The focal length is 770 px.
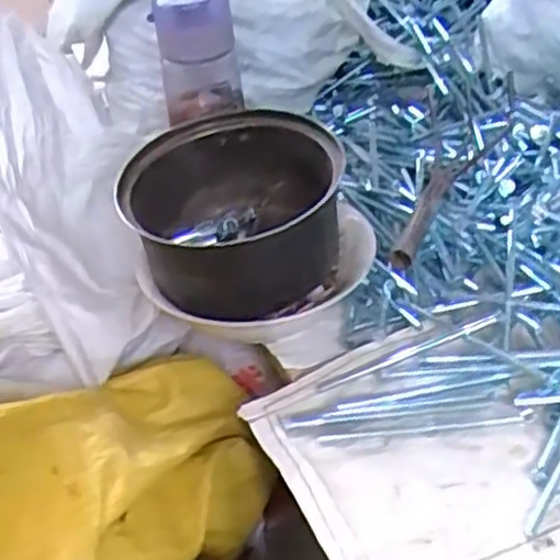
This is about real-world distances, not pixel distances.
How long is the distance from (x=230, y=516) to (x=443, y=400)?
0.198 meters

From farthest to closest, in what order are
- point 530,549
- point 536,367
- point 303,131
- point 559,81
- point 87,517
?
point 559,81
point 303,131
point 536,367
point 87,517
point 530,549

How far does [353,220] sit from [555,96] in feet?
1.386

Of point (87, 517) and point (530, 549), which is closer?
point (530, 549)

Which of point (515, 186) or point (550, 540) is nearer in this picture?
point (550, 540)

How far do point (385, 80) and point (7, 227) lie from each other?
60.2 cm

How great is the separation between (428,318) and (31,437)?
32.3 centimetres

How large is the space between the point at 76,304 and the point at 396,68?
59.3cm

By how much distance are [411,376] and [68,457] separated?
10.06 inches

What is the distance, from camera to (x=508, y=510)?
0.474 meters

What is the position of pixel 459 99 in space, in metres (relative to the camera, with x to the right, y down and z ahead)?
(0.210, -0.211, 0.924)

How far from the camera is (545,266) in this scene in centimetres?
66.2

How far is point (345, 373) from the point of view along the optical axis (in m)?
0.588

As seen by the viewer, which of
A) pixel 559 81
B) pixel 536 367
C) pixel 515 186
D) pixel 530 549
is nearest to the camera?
pixel 530 549

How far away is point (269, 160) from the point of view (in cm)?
68.3

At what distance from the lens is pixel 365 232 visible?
0.655 m

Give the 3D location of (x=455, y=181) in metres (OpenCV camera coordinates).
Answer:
(0.158, -0.088, 0.708)

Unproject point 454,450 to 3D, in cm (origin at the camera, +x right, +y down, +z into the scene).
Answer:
(11.7, 11.5, 51.5)

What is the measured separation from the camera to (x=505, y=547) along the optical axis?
0.452 meters

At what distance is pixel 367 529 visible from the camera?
1.500ft

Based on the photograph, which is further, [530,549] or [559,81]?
[559,81]

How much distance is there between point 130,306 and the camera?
2.187 ft

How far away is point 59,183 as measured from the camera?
670 mm
